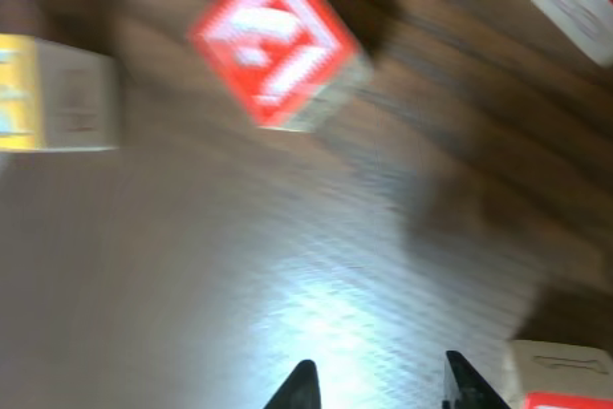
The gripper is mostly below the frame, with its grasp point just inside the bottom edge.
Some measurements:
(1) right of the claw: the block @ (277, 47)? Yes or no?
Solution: No.
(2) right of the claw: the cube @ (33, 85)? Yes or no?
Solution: No.
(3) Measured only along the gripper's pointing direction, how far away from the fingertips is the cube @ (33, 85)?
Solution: 50mm.
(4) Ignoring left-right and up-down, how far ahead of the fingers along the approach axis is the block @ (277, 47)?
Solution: 38mm.
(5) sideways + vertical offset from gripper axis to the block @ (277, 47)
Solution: 22mm left and 70mm up.
